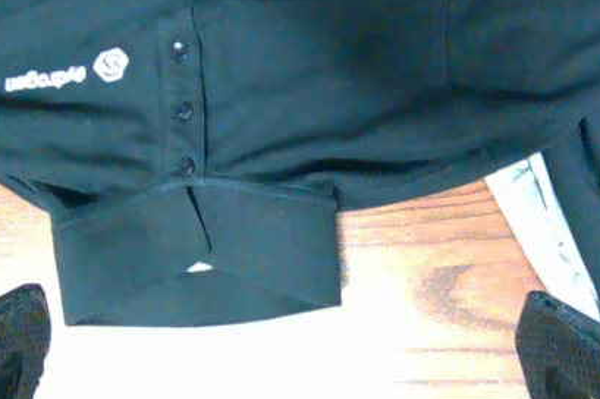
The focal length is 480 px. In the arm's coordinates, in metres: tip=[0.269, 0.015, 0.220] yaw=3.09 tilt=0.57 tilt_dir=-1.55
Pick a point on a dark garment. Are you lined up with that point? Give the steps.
Dark garment: pixel (214, 78)
Going straight down, the gripper lands at: (300, 252)
Offset right in the picture ~ -0.061 m
Offset up in the picture ~ 0.120 m
Picture right, in the arm's axes = (cos(yaw), sin(yaw)) = (cos(3.09), sin(3.09)) = (-0.999, 0.052)
Picture up, in the arm's axes = (-sin(yaw), cos(yaw)) = (-0.052, -0.999)
Move = offset right * picture right + offset up * picture up = -0.061 * (-0.999, 0.052) + 0.120 * (-0.052, -0.999) = (0.055, -0.123) m
New position = tip + move = (0.269, 0.015) + (0.055, -0.123) = (0.324, -0.108) m
Length of the move = sqrt(0.055**2 + (-0.123)**2) = 0.135 m
Lined up (within 0.02 m)? 0.135 >= 0.02, so no
